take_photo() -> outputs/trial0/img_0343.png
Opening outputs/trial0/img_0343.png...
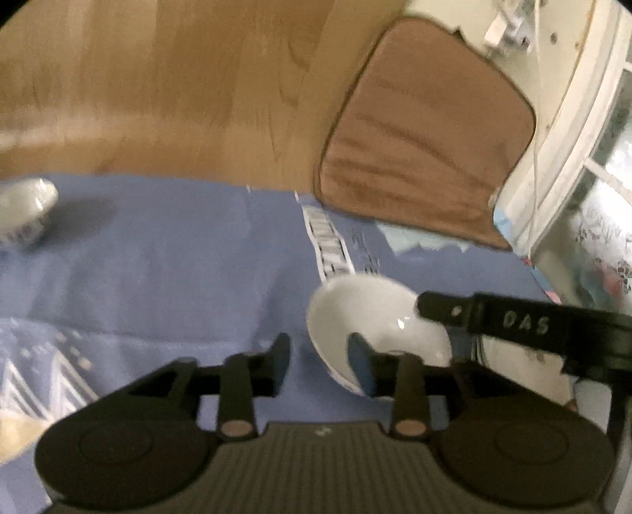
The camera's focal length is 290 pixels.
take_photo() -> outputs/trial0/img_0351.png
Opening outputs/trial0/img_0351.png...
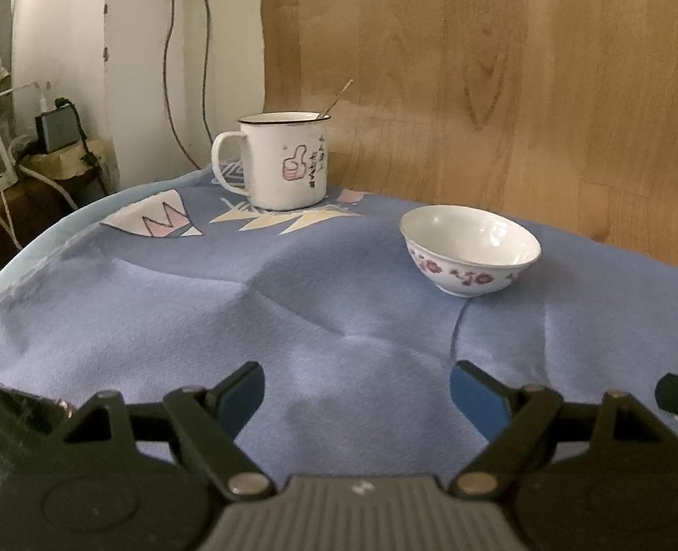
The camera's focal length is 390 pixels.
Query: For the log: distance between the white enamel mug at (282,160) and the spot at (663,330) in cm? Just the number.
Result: 35
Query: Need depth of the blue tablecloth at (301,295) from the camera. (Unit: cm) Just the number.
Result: 23
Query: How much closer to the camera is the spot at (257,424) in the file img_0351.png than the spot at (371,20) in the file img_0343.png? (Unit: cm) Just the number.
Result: 12
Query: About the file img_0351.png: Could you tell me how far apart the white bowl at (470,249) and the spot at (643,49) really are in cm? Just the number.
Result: 31
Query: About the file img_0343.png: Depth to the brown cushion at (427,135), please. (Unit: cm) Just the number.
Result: 40
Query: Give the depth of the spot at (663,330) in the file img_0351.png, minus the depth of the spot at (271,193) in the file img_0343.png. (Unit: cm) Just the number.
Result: -14
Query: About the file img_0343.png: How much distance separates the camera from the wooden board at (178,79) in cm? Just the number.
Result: 28
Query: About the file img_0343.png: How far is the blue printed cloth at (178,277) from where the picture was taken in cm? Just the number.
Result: 20
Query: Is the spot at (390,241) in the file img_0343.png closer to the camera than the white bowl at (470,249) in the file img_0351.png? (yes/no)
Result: no
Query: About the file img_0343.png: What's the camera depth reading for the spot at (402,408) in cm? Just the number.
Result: 7
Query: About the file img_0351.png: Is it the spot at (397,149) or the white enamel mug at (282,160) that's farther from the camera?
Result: spot at (397,149)
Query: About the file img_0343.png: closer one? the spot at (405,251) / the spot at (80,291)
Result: spot at (80,291)
